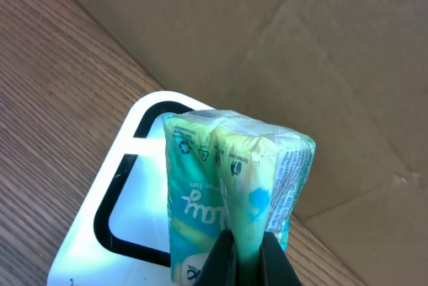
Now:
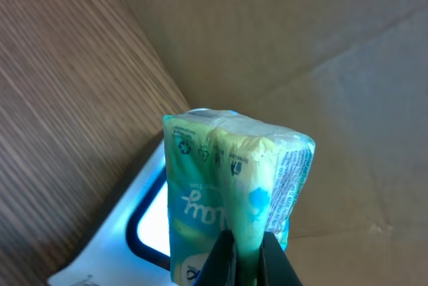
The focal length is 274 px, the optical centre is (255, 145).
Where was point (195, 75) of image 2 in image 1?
[174, 71]
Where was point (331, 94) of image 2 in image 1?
[301, 42]
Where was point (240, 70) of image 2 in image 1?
[210, 51]
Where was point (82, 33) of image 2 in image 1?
[56, 59]
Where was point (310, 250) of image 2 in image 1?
[339, 222]
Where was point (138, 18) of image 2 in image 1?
[110, 33]
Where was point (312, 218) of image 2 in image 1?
[329, 186]
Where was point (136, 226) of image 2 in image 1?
[106, 222]
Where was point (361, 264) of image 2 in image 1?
[396, 225]
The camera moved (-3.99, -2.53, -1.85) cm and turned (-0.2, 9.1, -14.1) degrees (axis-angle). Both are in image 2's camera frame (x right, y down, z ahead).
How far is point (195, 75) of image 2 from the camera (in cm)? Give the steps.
Same point in image 1: (174, 71)
Lens distortion: small
With the camera's turn undone = (174, 71) rotated by (0.2, -9.1, 14.1) degrees = (147, 42)
Shift in x = 147 − 195 = -48 px
Pixels from centre = 147 − 255 = -108 px
Depth = (focal length × move right − pixels from centre × move ahead) / shift = (274 × (-3.99) − (-108) × (-1.85)) / (-48) = (-1093.26 − 199.8) / (-48) = -1293.06 / (-48) = 26.9 cm
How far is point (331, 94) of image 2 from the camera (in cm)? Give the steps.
Same point in image 1: (301, 42)
Lens distortion: small
With the camera's turn undone = (301, 42) rotated by (0.2, -9.1, 14.1) degrees = (281, 52)
Shift in x = 281 − 331 = -50 px
Pixels from centre = 281 − 255 = 26 px
Depth = (focal length × move right − pixels from centre × move ahead) / shift = (274 × (-3.99) − 26 × (-1.85)) / (-50) = (-1093.26 − (-48.1)) / (-50) = -1045.16 / (-50) = 20.9 cm
